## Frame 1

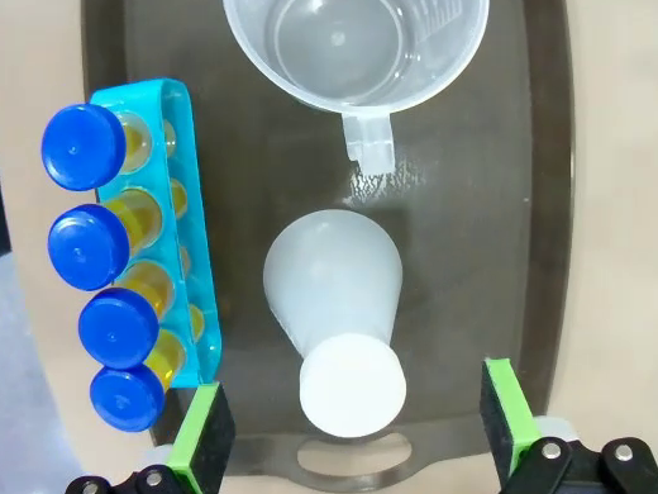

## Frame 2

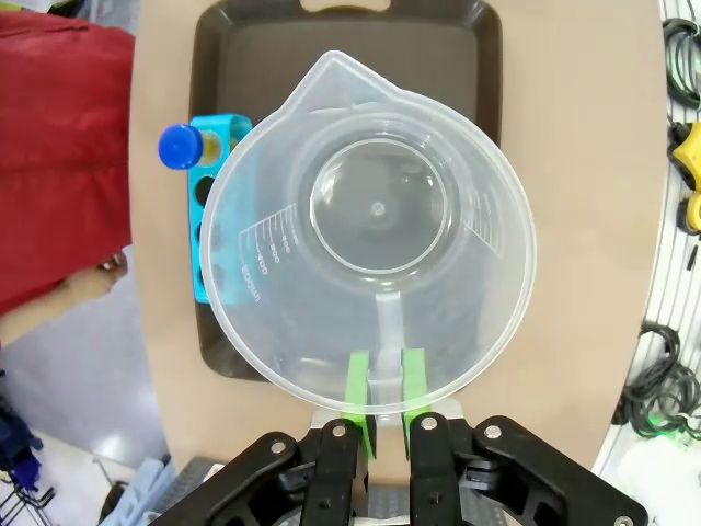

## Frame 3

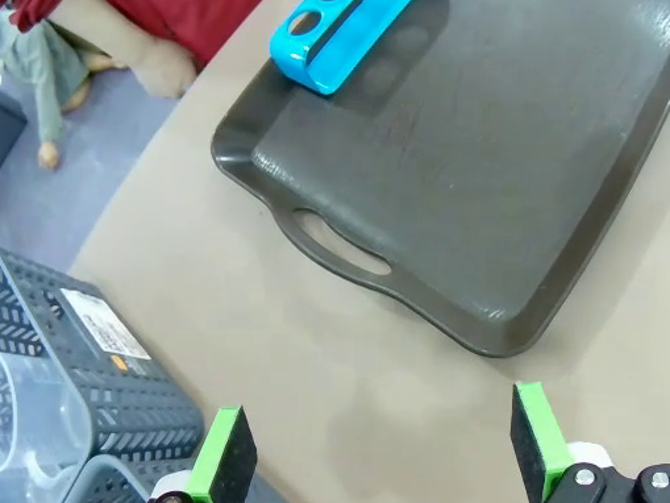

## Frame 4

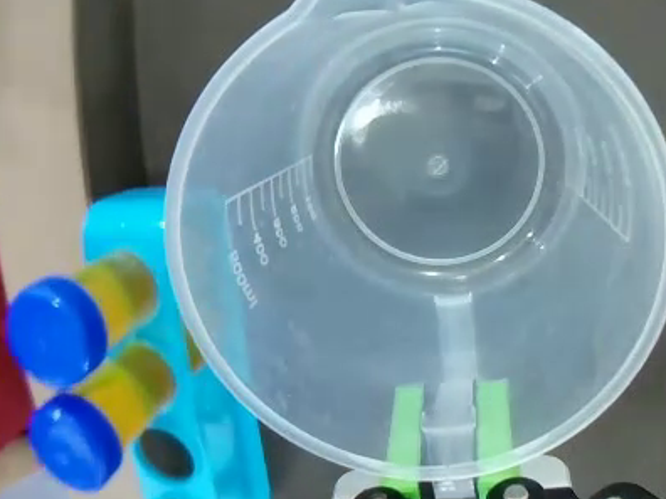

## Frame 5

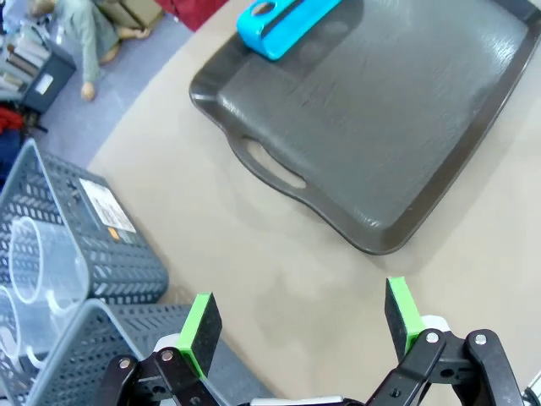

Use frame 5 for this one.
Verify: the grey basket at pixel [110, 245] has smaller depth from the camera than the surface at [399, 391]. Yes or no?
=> no
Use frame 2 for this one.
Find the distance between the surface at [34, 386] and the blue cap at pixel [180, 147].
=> Straight line: 238.9 cm.
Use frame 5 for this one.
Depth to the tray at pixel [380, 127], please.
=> Around 28.1 cm.
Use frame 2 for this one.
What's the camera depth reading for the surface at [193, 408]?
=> Roughly 46.2 cm from the viewpoint.
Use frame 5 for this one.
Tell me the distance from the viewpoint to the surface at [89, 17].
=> Its depth is about 148.4 cm.
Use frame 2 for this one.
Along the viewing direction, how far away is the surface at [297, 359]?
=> Depth: 12.5 cm.
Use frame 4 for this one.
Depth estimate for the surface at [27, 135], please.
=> The camera is 29.1 cm from the surface at [27, 135].
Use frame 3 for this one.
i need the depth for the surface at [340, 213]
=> 34.5 cm from the camera.
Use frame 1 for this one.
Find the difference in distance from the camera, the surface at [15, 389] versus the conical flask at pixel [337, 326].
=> 115.4 cm farther.
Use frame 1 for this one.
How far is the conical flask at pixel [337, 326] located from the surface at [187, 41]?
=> I get 19.1 cm.
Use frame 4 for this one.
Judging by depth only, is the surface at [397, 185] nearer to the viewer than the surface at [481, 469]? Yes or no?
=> no
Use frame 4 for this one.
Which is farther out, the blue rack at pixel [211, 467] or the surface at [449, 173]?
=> The blue rack at pixel [211, 467] is deeper.
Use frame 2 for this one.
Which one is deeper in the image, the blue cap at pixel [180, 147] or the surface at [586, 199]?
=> The surface at [586, 199] is more distant.
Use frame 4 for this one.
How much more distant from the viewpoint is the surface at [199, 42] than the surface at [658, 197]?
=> 16.1 cm farther.
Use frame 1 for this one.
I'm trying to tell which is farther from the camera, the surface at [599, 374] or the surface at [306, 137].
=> That would be the surface at [599, 374].
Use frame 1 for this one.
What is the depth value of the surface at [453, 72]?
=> It's roughly 15.1 cm from the lens.
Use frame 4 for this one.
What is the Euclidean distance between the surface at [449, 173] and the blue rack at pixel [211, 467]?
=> About 15.5 cm, straight-line.
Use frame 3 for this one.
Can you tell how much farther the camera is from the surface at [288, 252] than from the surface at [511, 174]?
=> About 4.9 cm.
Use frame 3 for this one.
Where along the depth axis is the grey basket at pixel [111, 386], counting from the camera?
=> Roughly 27.6 cm from the viewpoint.
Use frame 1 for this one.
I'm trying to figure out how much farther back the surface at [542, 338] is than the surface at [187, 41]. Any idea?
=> I'd say 4.8 cm.
